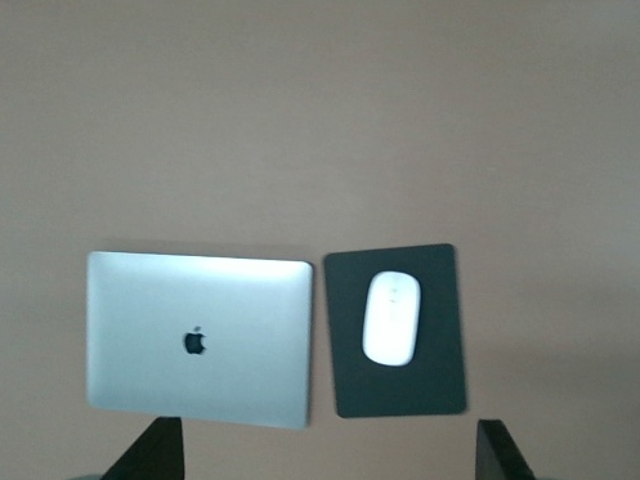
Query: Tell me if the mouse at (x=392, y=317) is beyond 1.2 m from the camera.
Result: nope
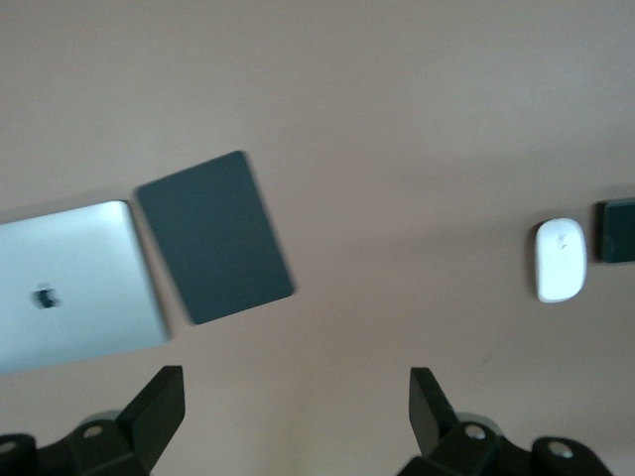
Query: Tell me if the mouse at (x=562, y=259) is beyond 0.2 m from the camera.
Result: yep
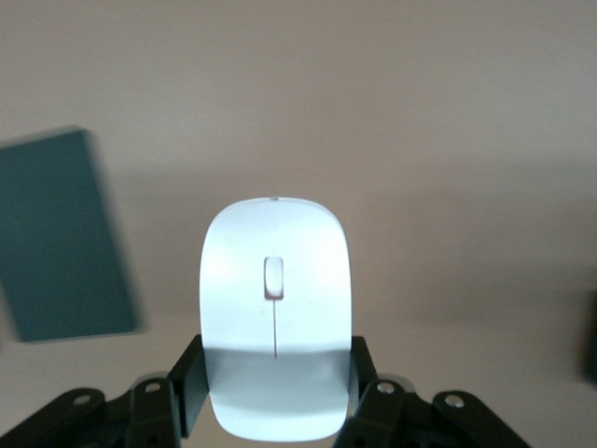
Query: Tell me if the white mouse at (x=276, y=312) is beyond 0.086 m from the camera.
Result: yep
